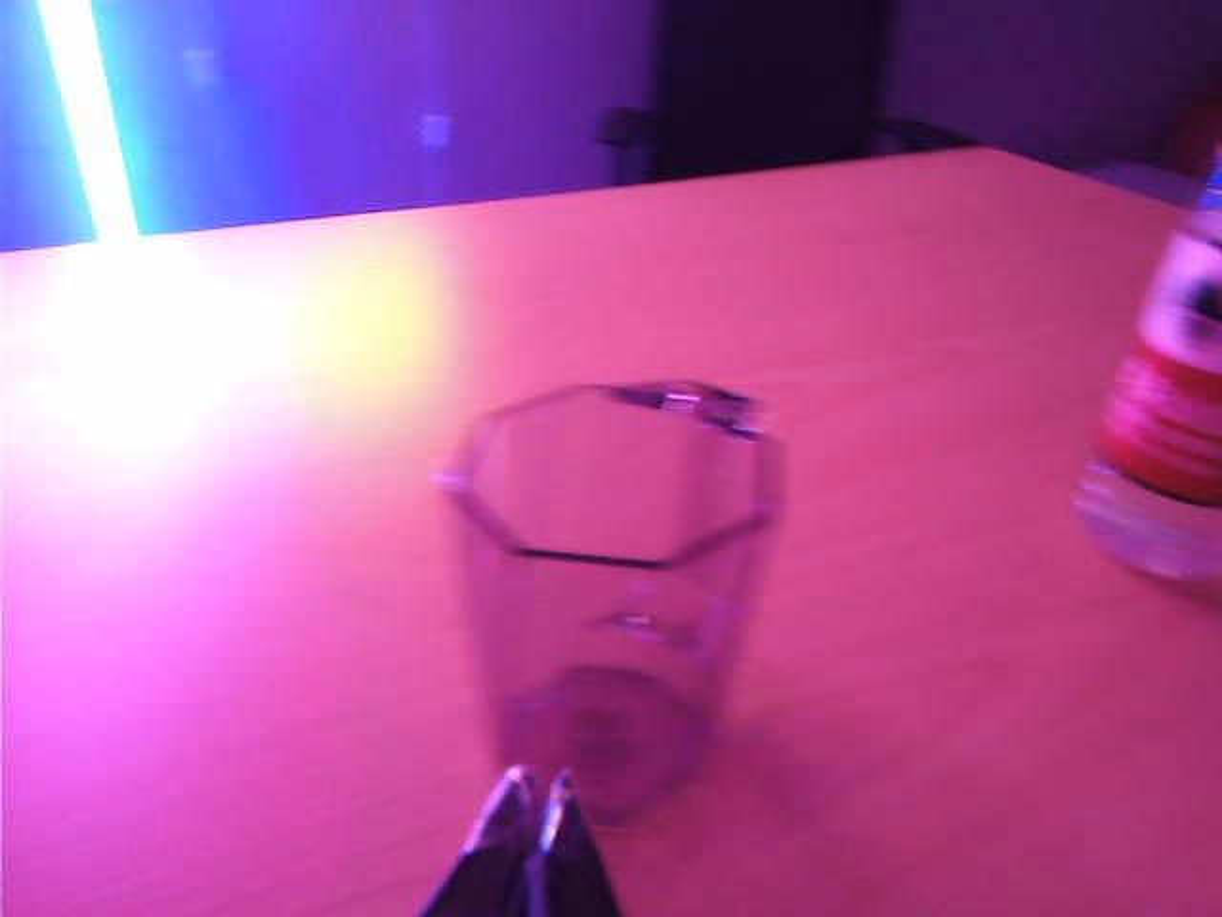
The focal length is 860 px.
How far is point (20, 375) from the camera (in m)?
0.453
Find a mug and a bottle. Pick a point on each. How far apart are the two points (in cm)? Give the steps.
Mug: at (611, 595), depth: about 18.8 cm
Bottle: at (1165, 423), depth: about 31.8 cm
Offset across the image: about 20.4 cm
Depth offset = 31.8 - 18.8 = 13.0 cm
Total distance = sqrt(offset across the image^2 + depth offset^2) = sqrt(20.4^2 + 13.0^2) = 24.2 cm
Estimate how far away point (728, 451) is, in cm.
23.3
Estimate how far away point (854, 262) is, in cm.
63.0
